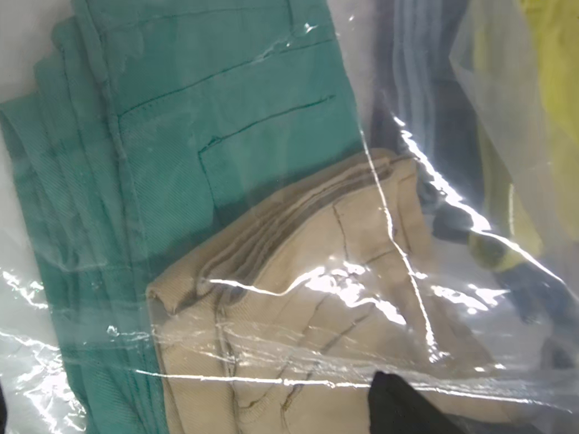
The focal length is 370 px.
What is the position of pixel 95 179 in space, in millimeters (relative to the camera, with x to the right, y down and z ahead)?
(-111, -20, 196)

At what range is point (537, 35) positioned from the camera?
303 mm

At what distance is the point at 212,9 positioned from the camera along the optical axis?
21.4 cm

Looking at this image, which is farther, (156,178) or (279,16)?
(279,16)

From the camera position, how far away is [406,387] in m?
0.099

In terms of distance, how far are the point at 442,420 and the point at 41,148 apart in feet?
0.673

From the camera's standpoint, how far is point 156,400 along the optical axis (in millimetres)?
226

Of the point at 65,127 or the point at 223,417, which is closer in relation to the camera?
the point at 65,127

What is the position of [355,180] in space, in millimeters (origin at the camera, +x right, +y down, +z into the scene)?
(39, -23, 253)

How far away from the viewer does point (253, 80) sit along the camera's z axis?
225mm

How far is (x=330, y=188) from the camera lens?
0.244 metres

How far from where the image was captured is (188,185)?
0.212 meters

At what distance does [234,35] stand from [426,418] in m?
0.202

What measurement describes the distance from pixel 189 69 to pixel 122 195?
80 mm

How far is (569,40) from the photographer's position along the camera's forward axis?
12.92 inches

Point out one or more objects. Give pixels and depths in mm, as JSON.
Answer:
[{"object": "teal green folded cloth trousers", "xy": [186, 114], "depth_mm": 206}]

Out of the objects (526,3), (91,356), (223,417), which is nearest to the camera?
(91,356)

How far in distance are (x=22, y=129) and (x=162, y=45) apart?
0.091 metres
